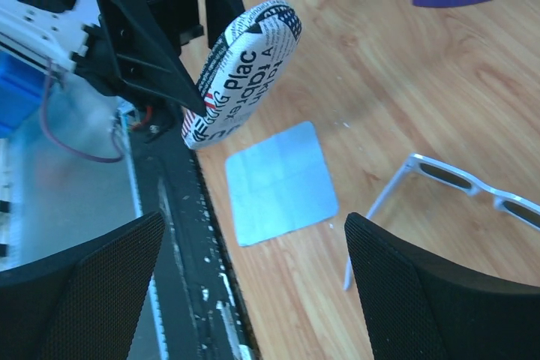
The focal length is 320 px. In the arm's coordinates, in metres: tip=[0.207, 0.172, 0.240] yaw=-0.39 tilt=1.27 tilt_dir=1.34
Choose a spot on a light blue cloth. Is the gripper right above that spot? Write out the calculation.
Light blue cloth: pixel (278, 176)
Going straight down, the gripper lands at: (357, 266)
Error right in the picture ~ -0.090 m
Error up in the picture ~ 0.117 m
Picture right, in the arm's axes = (cos(yaw), sin(yaw)) = (cos(-0.39), sin(-0.39)) = (0.925, -0.380)
Picture up, in the arm's axes = (-sin(yaw), cos(yaw)) = (0.380, 0.925)
Move = error right * picture right + error up * picture up = -0.090 * (0.925, -0.380) + 0.117 * (0.380, 0.925) = (-0.039, 0.142) m
Goal = tip + move = (0.207, 0.172) + (-0.039, 0.142) = (0.168, 0.314) m
Distance to move = sqrt((-0.039)**2 + 0.142**2) = 0.147 m
Lined up (within 0.02 m)? 0.147 >= 0.02, so no
